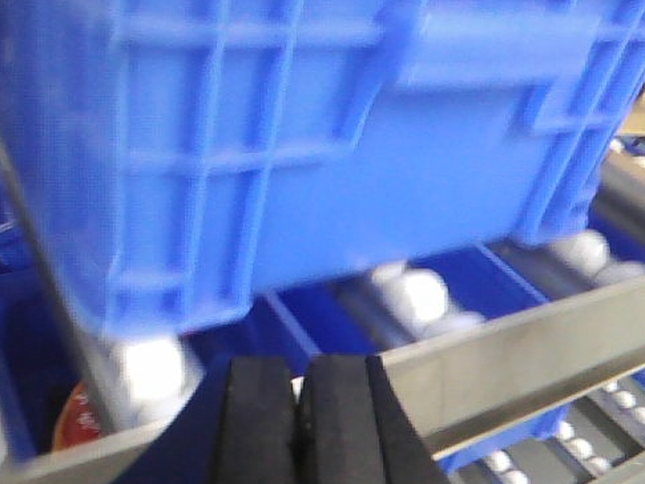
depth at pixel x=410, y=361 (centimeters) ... 28.4
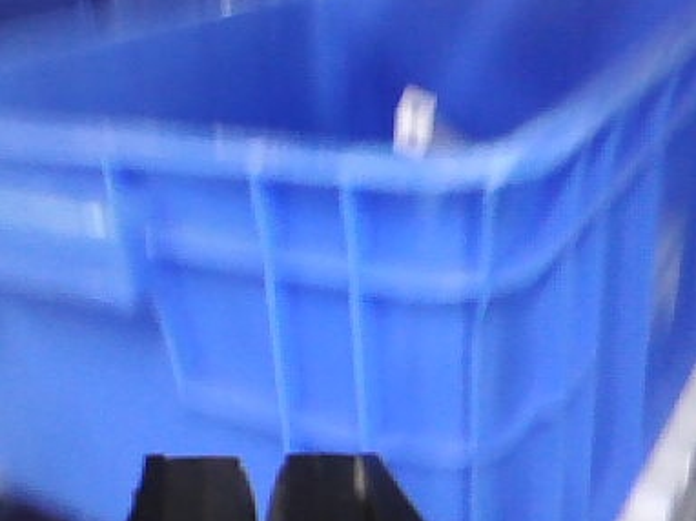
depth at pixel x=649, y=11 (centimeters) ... 57.4
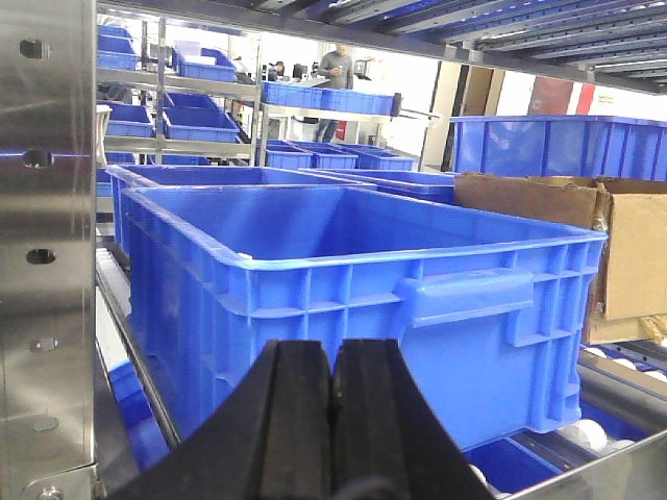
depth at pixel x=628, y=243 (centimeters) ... 62.0
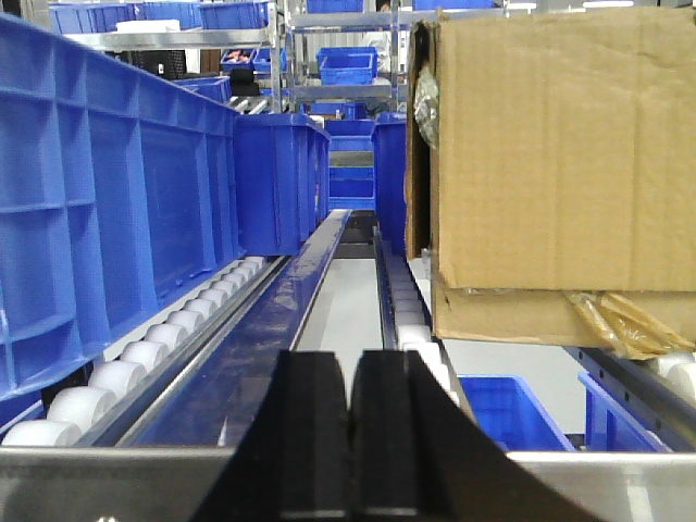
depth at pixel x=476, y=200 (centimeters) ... 32.0
